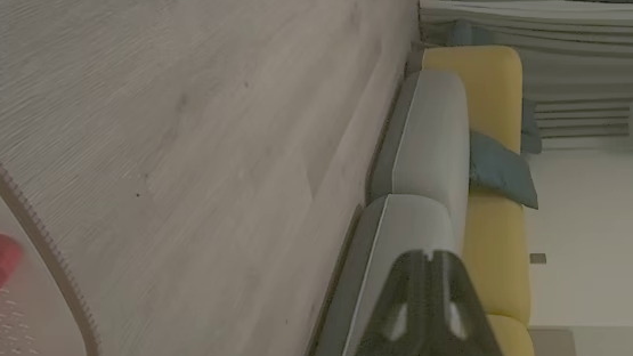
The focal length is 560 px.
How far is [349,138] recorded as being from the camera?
2.072 metres

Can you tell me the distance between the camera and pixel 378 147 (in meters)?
2.556

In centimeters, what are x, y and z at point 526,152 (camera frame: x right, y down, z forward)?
(160.7, -20.9, 412.2)

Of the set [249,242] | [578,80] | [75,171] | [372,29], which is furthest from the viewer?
[578,80]

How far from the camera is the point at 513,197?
119.57 inches

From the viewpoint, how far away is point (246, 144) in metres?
1.220

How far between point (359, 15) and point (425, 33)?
2058mm

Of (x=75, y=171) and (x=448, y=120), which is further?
(x=448, y=120)

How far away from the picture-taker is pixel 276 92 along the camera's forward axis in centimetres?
139.6

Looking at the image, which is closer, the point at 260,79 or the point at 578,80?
the point at 260,79

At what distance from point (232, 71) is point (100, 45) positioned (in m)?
0.382

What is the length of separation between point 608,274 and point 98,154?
3.016m

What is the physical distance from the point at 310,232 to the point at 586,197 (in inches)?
112.33

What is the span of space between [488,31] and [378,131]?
2.086 metres

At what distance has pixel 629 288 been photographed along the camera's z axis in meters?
2.878

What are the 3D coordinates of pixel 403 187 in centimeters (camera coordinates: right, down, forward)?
(33.3, 3.6, 216.6)

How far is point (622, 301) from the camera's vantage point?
9.210ft

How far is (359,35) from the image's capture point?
2.266 meters

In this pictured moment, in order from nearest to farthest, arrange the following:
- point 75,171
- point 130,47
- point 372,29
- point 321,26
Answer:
point 75,171
point 130,47
point 321,26
point 372,29

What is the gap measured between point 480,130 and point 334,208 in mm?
1861

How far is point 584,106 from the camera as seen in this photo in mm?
4323

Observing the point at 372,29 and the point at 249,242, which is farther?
the point at 372,29

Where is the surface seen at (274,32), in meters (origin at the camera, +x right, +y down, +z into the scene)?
(-0.096, -0.347, 1.392)
